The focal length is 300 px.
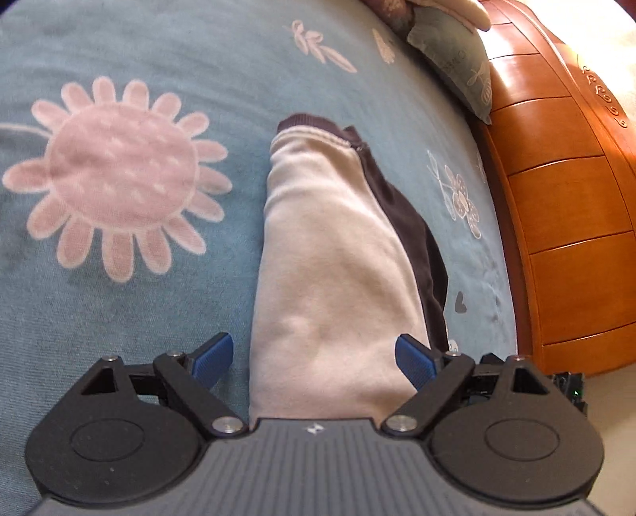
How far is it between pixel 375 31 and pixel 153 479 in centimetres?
74.7

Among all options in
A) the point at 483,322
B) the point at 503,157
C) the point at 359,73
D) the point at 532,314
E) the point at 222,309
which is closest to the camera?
the point at 222,309

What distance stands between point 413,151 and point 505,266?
519 millimetres

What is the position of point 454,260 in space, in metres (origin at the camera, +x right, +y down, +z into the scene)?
(0.213, -0.006, 0.412)

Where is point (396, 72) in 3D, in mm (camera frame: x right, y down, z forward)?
(165, -386, 479)

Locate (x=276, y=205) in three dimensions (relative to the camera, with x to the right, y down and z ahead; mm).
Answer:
(-22, -34, 167)

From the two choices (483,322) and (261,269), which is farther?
(483,322)

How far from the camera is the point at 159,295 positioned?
139 millimetres

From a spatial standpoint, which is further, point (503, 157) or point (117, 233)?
point (503, 157)

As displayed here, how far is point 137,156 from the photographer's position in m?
0.14

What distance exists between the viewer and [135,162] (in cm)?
14.1

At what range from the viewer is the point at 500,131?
77.5cm

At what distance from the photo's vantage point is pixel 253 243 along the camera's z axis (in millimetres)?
186

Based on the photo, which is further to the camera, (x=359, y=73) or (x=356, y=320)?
(x=359, y=73)

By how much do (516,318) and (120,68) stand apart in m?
0.92

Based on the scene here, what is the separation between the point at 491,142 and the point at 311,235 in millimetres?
945

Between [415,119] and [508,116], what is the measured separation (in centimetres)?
62.1

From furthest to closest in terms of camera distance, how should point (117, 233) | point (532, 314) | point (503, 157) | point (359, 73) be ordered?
point (503, 157), point (532, 314), point (359, 73), point (117, 233)

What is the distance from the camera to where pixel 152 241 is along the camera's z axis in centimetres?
14.2

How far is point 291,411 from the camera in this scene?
0.14 m

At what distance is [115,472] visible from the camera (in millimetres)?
37

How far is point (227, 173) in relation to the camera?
0.602ft

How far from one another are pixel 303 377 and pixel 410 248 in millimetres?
159
